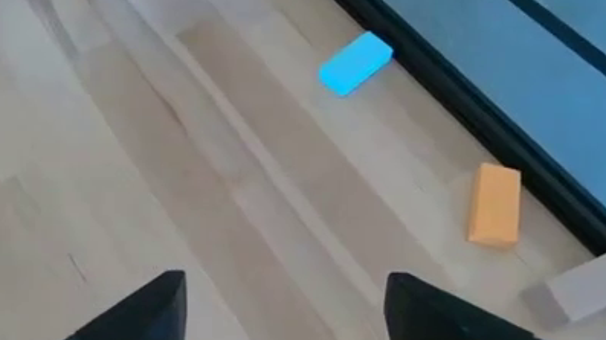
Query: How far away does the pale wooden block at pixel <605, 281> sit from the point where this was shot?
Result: 31.9 cm
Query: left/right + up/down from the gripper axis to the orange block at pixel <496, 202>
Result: right: 17.8 cm, down: 5.7 cm
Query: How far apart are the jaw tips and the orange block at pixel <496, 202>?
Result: 31.0 cm
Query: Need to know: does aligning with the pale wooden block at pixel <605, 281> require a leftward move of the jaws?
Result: no
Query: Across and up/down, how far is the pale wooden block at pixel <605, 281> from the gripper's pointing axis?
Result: right: 22.8 cm, down: 9.2 cm
